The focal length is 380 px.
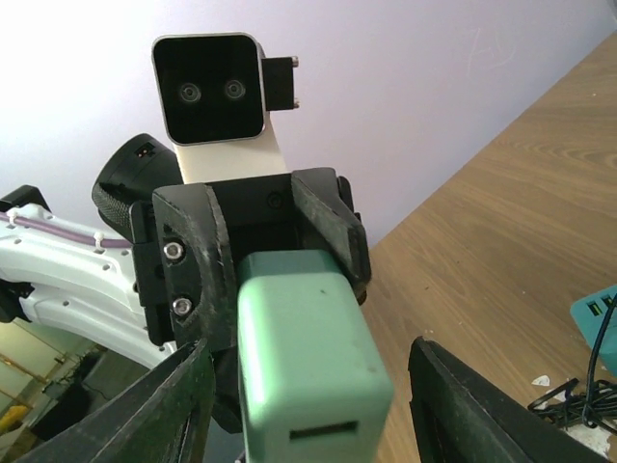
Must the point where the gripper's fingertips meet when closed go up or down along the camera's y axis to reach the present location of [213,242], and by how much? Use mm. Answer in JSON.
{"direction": "up", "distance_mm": 31}

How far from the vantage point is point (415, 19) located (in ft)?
1.942

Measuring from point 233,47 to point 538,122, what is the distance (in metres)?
0.544

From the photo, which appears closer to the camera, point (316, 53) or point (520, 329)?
point (520, 329)

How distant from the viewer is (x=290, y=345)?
69mm

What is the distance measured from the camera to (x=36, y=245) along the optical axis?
1.055 feet

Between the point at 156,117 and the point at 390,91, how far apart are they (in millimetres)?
380

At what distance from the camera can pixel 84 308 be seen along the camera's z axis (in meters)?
0.369

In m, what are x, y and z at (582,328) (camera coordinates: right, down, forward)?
(0.190, 0.066, 0.259)

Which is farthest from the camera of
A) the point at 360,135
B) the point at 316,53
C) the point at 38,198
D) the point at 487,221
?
the point at 360,135

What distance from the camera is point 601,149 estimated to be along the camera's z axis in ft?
1.359

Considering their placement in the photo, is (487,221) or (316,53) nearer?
(487,221)

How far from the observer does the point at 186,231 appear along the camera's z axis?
0.110 metres

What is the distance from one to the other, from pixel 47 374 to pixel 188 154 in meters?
4.469

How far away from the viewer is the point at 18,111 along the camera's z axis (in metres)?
0.562

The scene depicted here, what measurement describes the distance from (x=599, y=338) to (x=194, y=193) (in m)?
0.267

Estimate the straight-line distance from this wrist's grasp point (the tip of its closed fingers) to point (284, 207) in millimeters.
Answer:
80

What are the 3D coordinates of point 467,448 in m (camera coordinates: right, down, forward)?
(0.026, 0.035, 0.061)

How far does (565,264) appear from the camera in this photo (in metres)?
0.343

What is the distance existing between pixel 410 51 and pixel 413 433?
549 millimetres

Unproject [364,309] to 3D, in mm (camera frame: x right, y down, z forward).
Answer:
(78, 107, 534)

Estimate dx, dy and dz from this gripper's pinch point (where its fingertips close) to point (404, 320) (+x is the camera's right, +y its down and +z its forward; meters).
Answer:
(0.113, 0.072, 0.357)

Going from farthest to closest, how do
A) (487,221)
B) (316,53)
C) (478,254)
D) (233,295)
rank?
(316,53)
(487,221)
(478,254)
(233,295)

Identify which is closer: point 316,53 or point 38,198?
point 38,198

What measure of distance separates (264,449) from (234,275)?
36 mm

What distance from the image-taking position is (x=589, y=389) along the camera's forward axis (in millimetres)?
245

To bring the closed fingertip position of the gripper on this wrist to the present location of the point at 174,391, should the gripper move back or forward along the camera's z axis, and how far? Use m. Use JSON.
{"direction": "back", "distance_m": 0.026}
